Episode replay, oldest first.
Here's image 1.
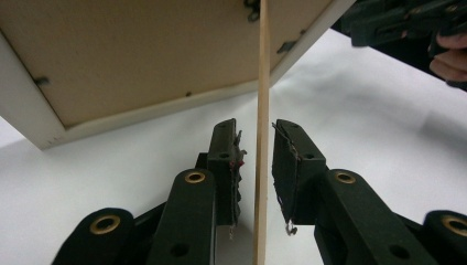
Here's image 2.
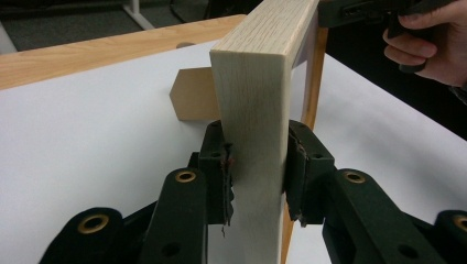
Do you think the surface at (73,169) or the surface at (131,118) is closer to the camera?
surface at (73,169)
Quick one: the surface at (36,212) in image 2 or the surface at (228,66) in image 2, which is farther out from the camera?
surface at (36,212) in image 2
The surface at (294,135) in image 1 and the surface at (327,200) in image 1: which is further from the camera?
surface at (294,135) in image 1
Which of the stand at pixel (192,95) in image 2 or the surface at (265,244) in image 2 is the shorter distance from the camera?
surface at (265,244) in image 2
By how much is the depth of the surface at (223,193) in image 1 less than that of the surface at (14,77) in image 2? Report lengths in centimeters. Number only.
22.0
